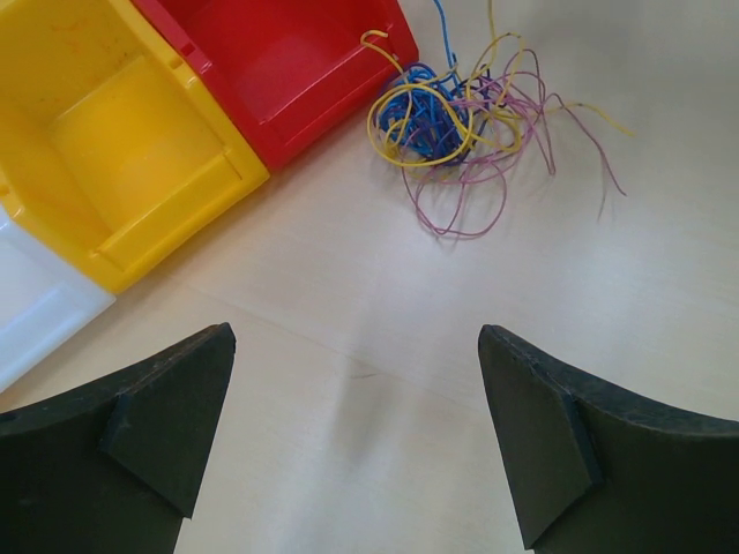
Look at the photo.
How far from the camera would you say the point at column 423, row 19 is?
Approx. 12.8 inches.

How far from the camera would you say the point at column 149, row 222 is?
Approx. 10.3 inches.

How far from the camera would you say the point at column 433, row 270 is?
Approx. 11.1 inches.

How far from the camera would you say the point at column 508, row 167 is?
Approx. 11.4 inches.

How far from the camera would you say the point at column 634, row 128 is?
Approx. 11.2 inches.

